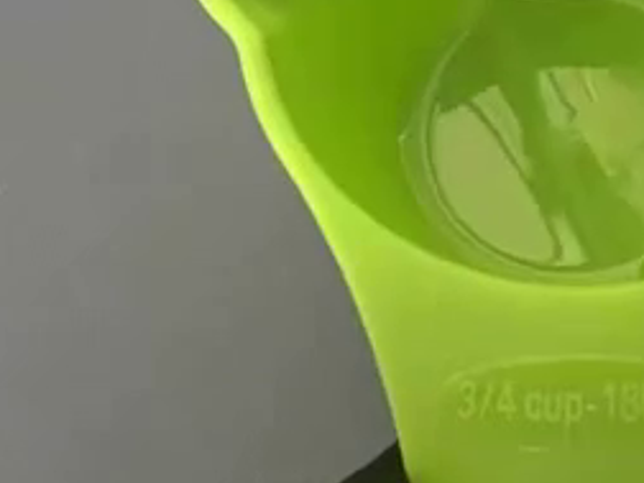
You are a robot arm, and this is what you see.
the cup seen at (606, 90) z-depth: 118 mm
Euclidean the surface at (29, 100)–the cup seen at (606, 90): 102 mm
camera range to the surface at (318, 269): 142 mm
